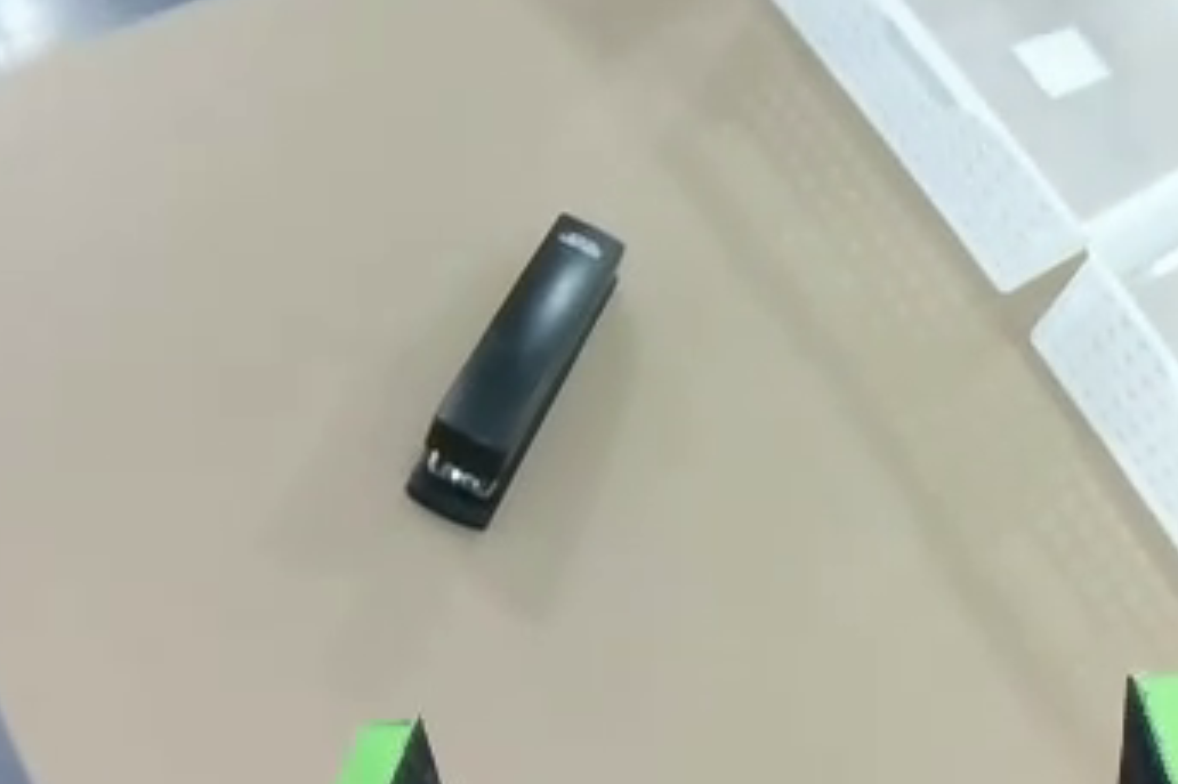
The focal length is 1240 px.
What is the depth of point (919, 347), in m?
0.521
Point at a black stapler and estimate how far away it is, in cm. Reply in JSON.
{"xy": [494, 412], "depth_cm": 40.4}
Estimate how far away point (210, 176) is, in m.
0.475
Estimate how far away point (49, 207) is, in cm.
45.2
